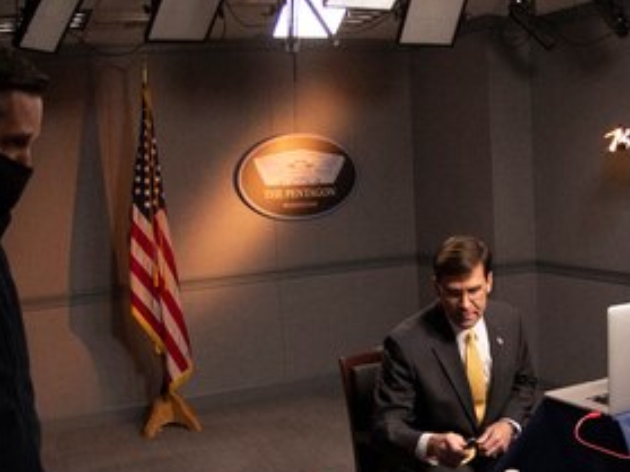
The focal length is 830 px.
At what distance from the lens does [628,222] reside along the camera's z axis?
546cm

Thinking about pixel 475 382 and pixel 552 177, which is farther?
pixel 552 177

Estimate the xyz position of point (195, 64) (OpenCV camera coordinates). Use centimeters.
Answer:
(-85, -129, 675)

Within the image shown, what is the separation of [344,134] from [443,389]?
4595 millimetres

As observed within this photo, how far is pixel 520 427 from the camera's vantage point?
2.68 m

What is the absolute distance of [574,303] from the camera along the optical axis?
19.7 ft

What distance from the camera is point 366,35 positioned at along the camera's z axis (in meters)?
6.74

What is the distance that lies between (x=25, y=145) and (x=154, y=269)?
173 inches

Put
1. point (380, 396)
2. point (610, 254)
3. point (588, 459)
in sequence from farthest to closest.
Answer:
point (610, 254) > point (380, 396) > point (588, 459)

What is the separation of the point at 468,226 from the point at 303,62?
6.21 ft

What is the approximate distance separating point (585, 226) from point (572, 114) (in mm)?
828

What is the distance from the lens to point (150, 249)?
20.5ft

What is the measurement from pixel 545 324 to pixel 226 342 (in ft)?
8.41

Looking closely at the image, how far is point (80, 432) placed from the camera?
6.41 meters

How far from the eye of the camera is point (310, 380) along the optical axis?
7124mm

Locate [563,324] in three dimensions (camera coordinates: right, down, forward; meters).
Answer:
(1.92, 0.68, 6.14)

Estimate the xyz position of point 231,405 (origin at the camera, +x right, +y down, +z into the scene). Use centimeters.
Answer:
(-63, 137, 681)

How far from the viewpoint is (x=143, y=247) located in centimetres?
623

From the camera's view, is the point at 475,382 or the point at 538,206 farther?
the point at 538,206

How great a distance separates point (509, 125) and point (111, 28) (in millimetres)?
2857

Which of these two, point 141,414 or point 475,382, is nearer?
point 475,382

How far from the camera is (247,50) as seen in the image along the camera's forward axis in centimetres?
682

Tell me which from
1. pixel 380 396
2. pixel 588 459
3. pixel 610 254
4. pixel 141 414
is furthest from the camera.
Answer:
pixel 141 414
